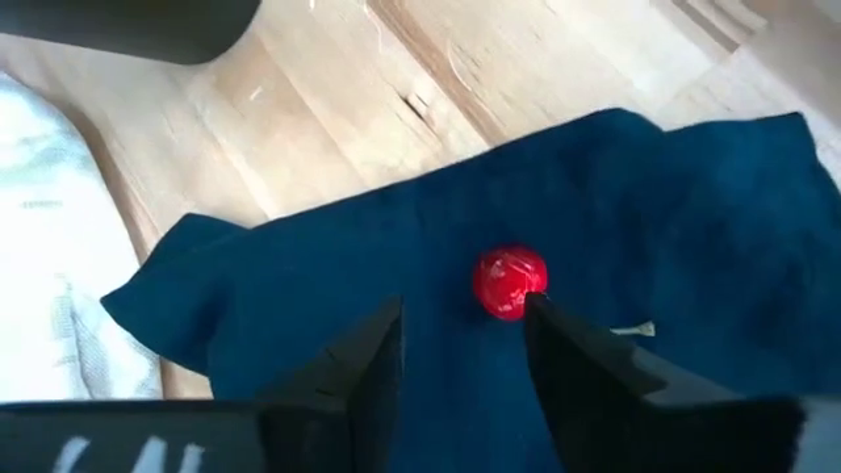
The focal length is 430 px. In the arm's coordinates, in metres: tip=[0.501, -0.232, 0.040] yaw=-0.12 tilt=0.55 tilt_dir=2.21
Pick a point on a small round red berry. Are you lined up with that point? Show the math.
Small round red berry: at (509, 281)
Where the gripper would land: (490, 299)
Gap right in the image ≈ 0.005 m
Gap up in the image ≈ 0.006 m
Image right, in the arm's axes = (cos(yaw), sin(yaw)) = (cos(-0.12), sin(-0.12)) = (0.993, -0.120)
Image up, in the arm's axes = (-sin(yaw), cos(yaw)) = (0.120, 0.993)
Move = gap right * image right + gap up * image up = 0.005 * (0.993, -0.120) + 0.006 * (0.120, 0.993) = (0.006, 0.005) m
New position = tip + move = (0.501, -0.232) + (0.006, 0.005) = (0.507, -0.227) m
Length of the move = sqrt(0.006^2 + 0.005^2) = 0.008 m
Lined up (within 0.02 m)? 0.008 < 0.02, so yes
